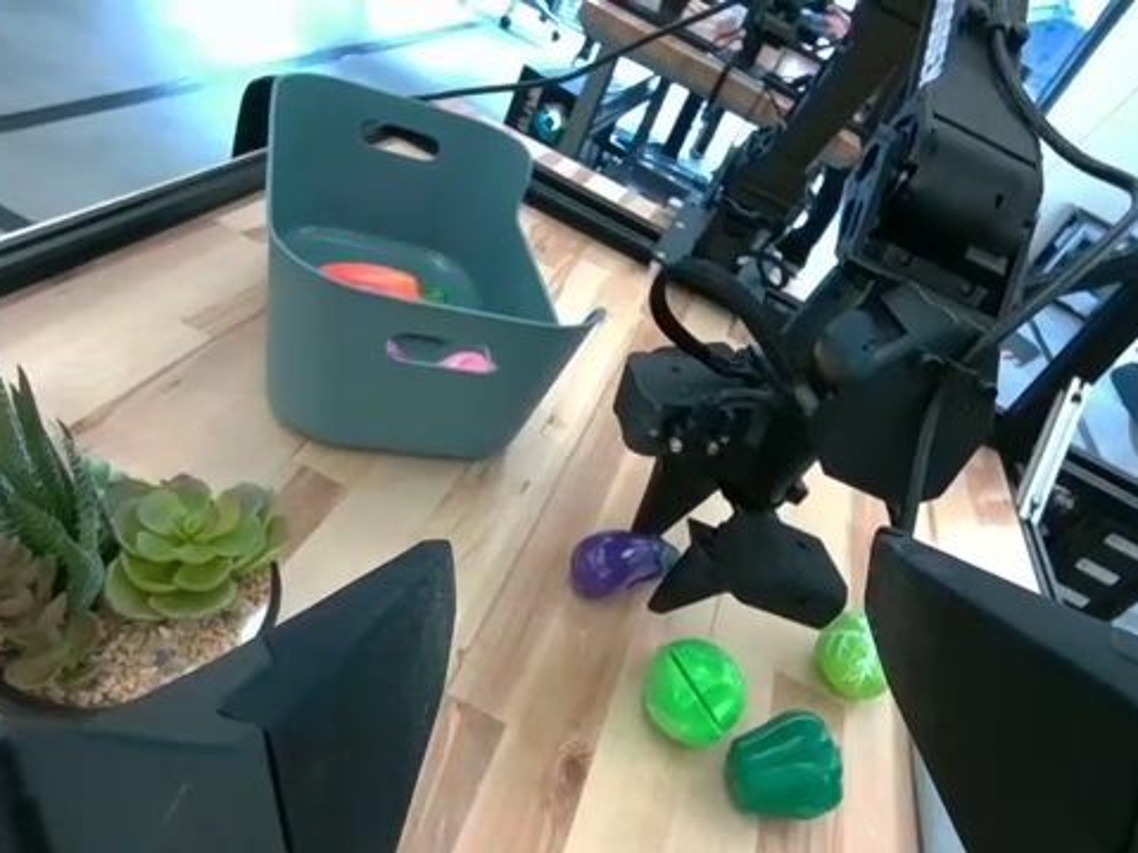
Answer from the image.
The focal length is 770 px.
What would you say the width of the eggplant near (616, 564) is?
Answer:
Somewhere near 3.3 cm.
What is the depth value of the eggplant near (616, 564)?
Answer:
Estimated at 42.9 cm.
